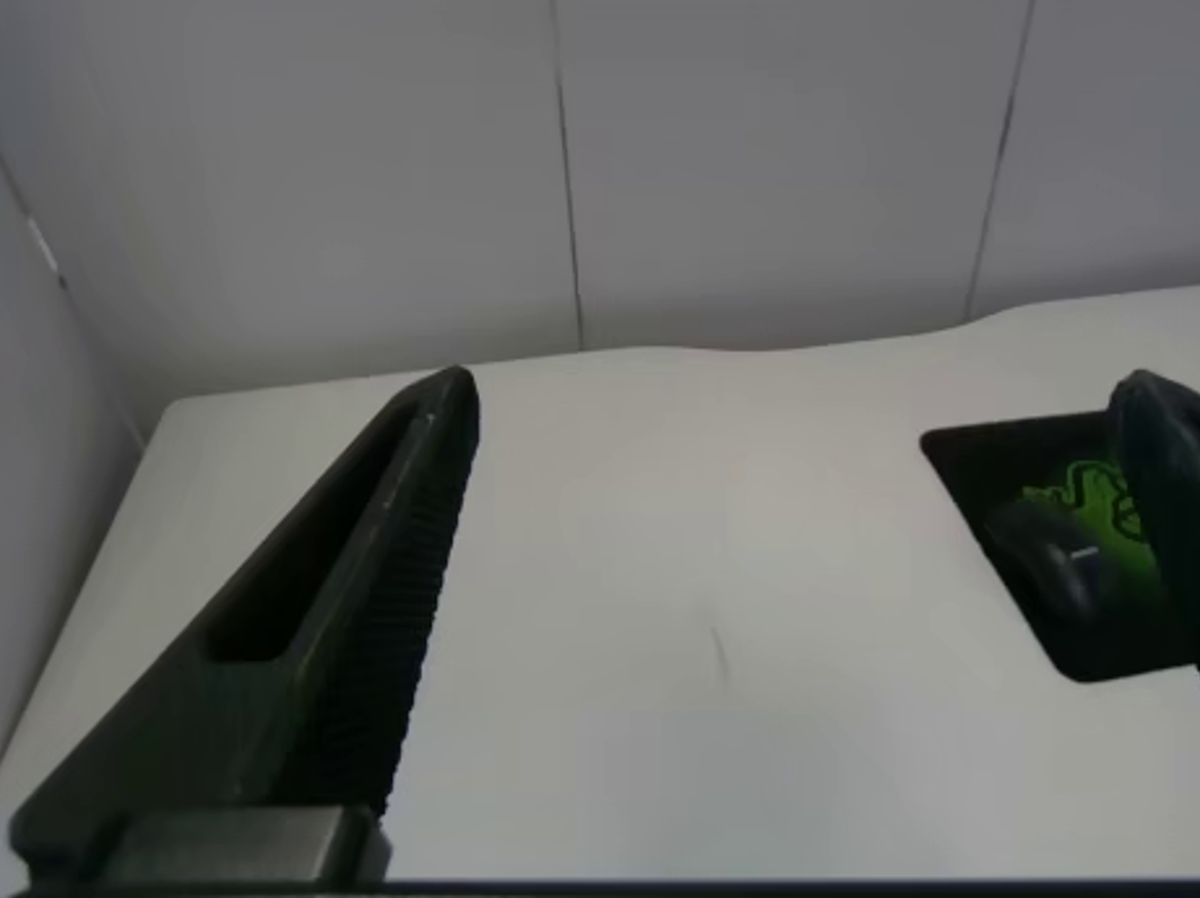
### Looking at the picture, what's the actual width of the mouse?
2.0 inches

### Longest side of the mouse — how long?
3.8 inches

